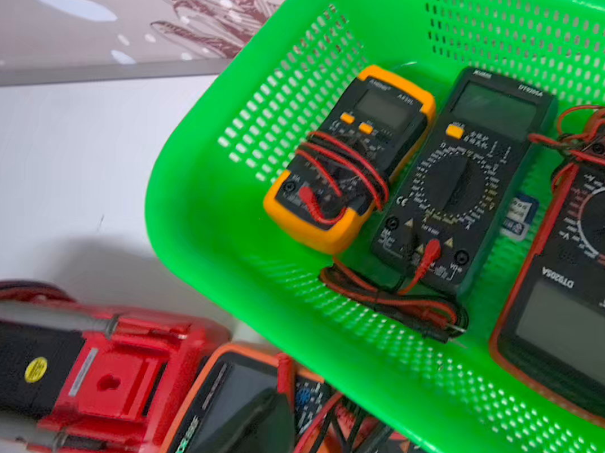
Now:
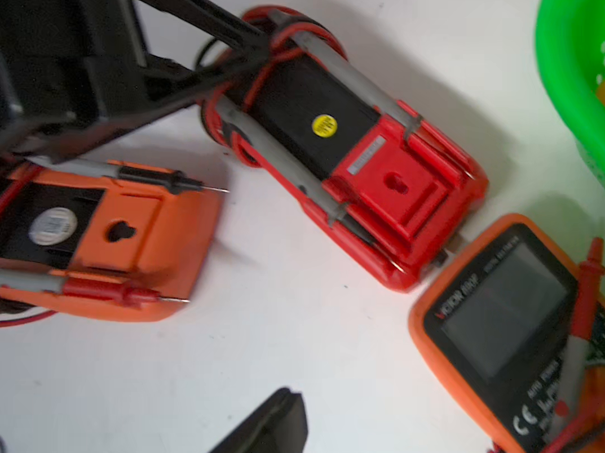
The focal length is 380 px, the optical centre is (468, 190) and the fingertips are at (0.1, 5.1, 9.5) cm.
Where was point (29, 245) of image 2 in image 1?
out of view
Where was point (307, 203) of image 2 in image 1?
[32, 447]
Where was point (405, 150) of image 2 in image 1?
[113, 350]
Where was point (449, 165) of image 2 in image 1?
[156, 341]
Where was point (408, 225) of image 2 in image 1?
[131, 410]
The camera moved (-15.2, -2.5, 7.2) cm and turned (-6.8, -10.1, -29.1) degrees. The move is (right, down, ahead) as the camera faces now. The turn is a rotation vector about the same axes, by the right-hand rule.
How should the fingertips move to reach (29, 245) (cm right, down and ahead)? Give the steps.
Same point in image 1: out of view, so can't triangulate
Estimated depth ≈ 20.3 cm
Right of the camera ≈ -23.6 cm
Down from the camera ≈ 2.8 cm
Offset = (right, down, depth) - fingertips = (-23.6, 2.8, 20.3) - (0.1, 5.1, 9.5) = (-23.7, -2.3, 10.8) cm
Between the fingers? no
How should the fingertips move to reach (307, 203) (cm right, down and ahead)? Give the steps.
Same point in image 1: (32, 447)
Lens distortion: small
With the camera's turn undone = (32, 447) rotated by (6.8, 10.1, 29.1) degrees = (129, 175)
Parallax in x = 129 - 307 = -178 px
Pixels from centre = 129 - 468 = -339 px
Depth = (focal length × move right - pixels from centre × move ahead) / parallax = (380 × (-15.2) - (-339) × 7.2) / (-178) = (-5776 - (-2440.8)) / (-178) = -3335.2 / (-178) = 18.7 cm
Right of the camera = (x - centre x) × depth / focal length = (307 - 468) × 18.7 / 380 = -7.9 cm
Down from the camera = (y - centre y) × depth / focal length = (203 - 190) × 18.7 / 380 = 0.6 cm
Offset = (right, down, depth) - fingertips = (-7.9, 0.6, 18.7) - (0.1, 5.1, 9.5) = (-8.0, -4.5, 9.2) cm
Between the fingers? no
